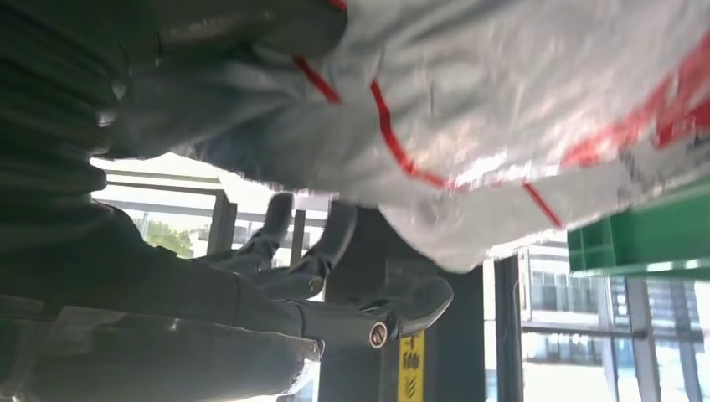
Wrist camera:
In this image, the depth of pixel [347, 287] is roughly 31.1cm.
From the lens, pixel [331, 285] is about 31.1cm away.
